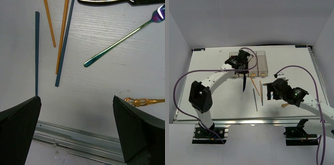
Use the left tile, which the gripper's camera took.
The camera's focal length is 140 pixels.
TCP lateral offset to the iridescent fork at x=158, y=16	right 14.3 centimeters
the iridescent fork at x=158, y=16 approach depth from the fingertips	16.9 centimeters
